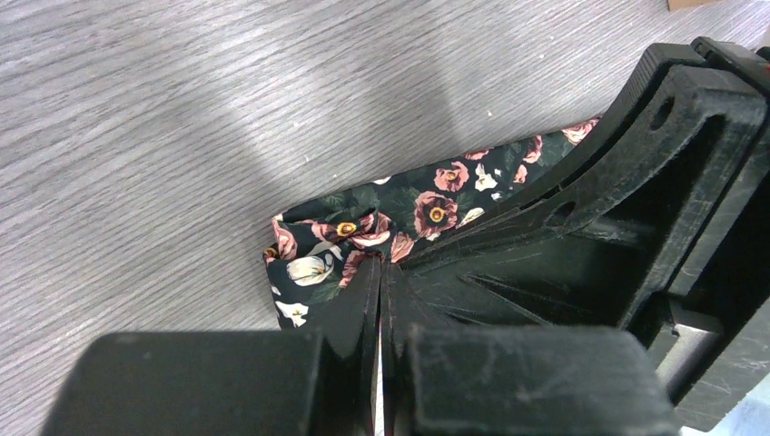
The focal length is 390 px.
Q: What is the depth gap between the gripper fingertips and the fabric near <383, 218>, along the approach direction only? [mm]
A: 27
